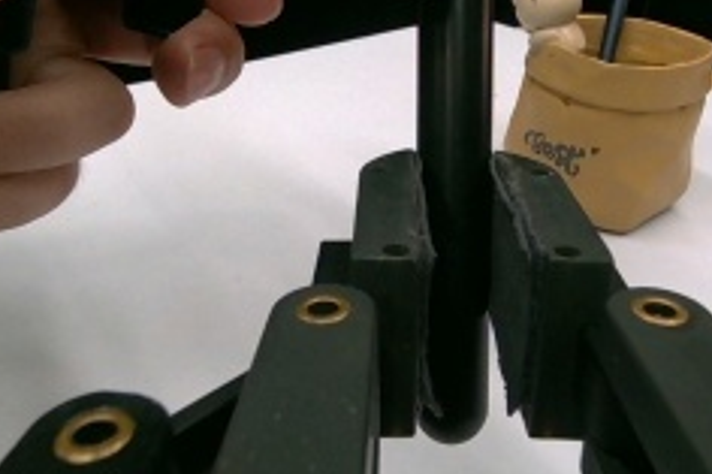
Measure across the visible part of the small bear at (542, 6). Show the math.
Actual size ≈ 2.7 cm
Opposite edges: (514, 6), (580, 6)
Size in pixels = 580 − 514 = 66 px
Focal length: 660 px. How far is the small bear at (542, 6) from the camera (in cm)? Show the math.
Distance from the camera = focal length × actual size ÷ size in pixels = 660 × 2.7 ÷ 66 = 27.0 cm
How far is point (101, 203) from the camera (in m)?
0.304
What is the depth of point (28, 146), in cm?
13.9
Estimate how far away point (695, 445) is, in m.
0.049
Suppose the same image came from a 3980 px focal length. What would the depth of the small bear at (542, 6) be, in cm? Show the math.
Distance from the camera = focal length × actual size ÷ size in pixels = 3980 × 2.7 ÷ 66 = 162.8 cm
